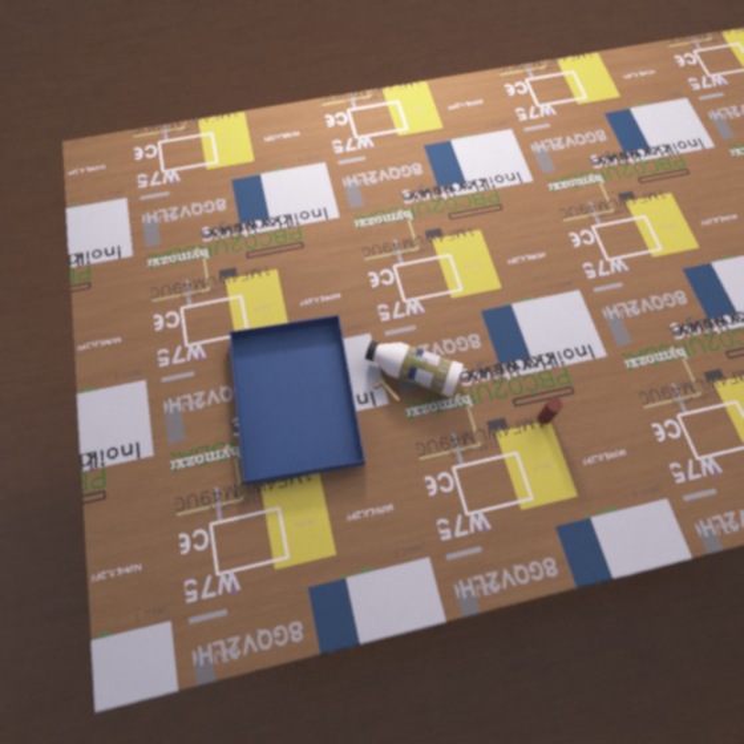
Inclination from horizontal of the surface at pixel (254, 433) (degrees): 0
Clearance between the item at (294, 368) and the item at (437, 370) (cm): 2.6
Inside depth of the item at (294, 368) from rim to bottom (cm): 2.4
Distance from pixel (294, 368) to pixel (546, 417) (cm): 37.8
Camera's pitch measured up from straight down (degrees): 23
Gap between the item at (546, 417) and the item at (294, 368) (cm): 26.2
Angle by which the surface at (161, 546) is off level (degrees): 0
